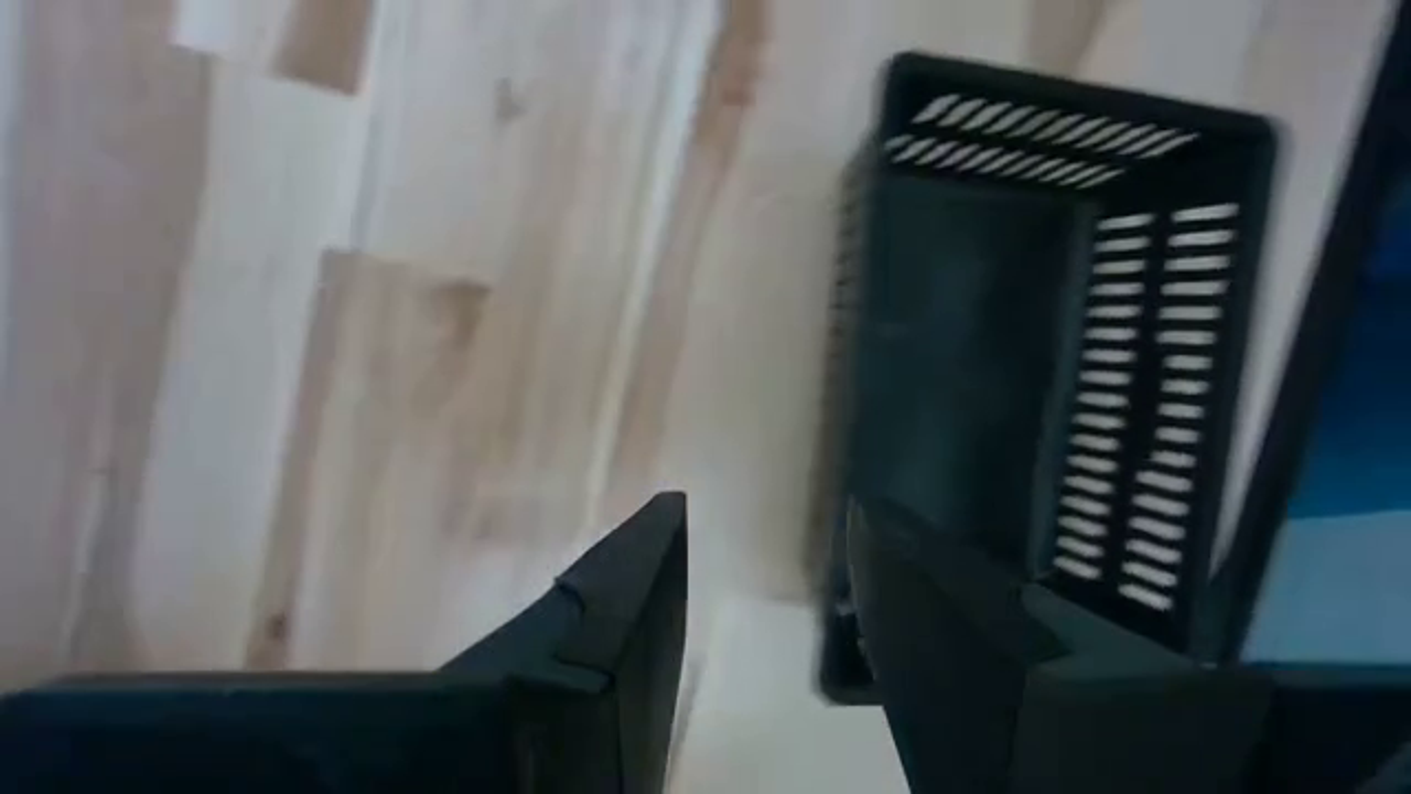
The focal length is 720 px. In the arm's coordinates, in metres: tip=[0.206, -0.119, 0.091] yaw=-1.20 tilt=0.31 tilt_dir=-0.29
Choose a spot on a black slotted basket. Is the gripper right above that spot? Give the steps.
Black slotted basket: at (1054, 199)
Spot straight below the gripper: (674, 429)
Error right in the image ≈ 0.121 m
Error up in the image ≈ 0.072 m
Image right, in the arm's axes = (cos(yaw), sin(yaw)) = (cos(-1.20), sin(-1.20)) = (0.362, -0.932)
Image up, in the arm's axes = (-sin(yaw), cos(yaw)) = (0.932, 0.362)
Move = error right * image right + error up * image up = 0.121 * (0.362, -0.932) + 0.072 * (0.932, 0.362) = (0.111, -0.087) m
Goal = tip + move = (0.206, -0.119) + (0.111, -0.087) = (0.317, -0.206) m
Distance to move = sqrt(0.111^2 + (-0.087)^2) = 0.141 m
Lined up (within 0.02 m)? 0.141 >= 0.02, so no
